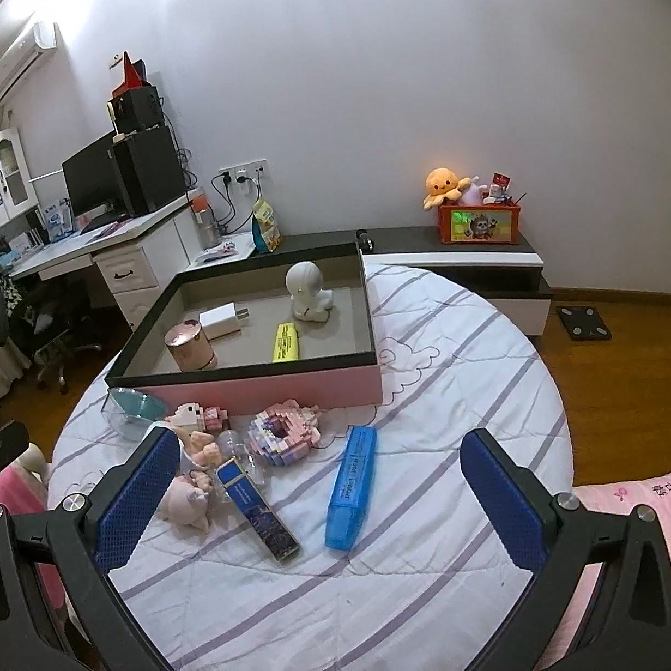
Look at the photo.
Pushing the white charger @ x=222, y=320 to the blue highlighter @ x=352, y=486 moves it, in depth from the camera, closer
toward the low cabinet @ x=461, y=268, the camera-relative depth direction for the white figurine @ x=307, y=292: farther
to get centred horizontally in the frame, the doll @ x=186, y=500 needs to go right.
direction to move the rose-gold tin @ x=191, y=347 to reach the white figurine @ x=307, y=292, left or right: right
